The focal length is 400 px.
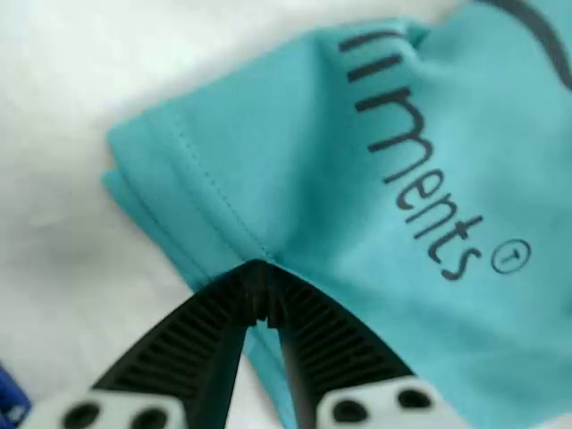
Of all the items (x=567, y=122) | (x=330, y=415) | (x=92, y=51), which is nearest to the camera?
(x=330, y=415)

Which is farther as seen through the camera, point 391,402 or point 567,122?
point 567,122

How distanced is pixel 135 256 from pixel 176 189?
28 millimetres

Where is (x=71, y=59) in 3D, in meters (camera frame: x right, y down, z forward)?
(-0.059, -0.043, 0.112)

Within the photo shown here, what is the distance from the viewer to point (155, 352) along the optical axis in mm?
91

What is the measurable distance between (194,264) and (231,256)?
0.043 feet

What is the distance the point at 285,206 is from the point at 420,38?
70 mm

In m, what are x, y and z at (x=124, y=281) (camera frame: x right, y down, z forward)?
(-0.055, 0.023, 0.139)

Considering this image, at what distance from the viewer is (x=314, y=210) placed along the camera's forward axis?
0.14 metres

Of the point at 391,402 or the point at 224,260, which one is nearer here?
the point at 391,402

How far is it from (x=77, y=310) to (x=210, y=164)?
0.07m

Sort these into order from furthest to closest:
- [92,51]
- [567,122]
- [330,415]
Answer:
[567,122] > [92,51] > [330,415]

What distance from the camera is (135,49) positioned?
0.11m

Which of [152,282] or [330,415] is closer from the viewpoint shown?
[330,415]

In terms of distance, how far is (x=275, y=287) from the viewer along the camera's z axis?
0.12 meters

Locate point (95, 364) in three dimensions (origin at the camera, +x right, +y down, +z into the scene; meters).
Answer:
(-0.068, 0.054, 0.146)

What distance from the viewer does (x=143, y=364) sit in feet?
0.28

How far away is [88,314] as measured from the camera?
139 millimetres

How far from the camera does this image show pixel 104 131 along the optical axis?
0.396 ft

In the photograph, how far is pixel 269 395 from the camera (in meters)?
0.16

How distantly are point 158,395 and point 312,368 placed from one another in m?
0.03

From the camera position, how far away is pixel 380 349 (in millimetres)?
91
